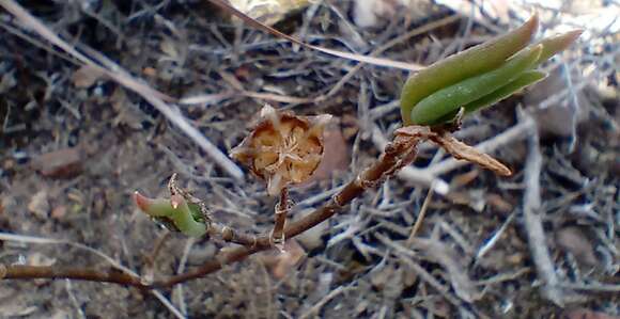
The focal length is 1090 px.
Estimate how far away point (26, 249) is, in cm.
13.6
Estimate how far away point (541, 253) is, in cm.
13.6
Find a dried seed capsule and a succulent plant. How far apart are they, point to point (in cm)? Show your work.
Dried seed capsule: pixel (283, 148), depth ≈ 9.5 cm
Succulent plant: pixel (478, 75), depth ≈ 9.0 cm
Difference across the image ≈ 1.7 cm
Depth difference = 9.5 − 9.0 = 0.5 cm
Straight-line distance = √(difference across the image² + depth difference²) = √(1.7² + 0.5²) = 1.8 cm
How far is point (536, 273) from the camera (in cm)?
13.6
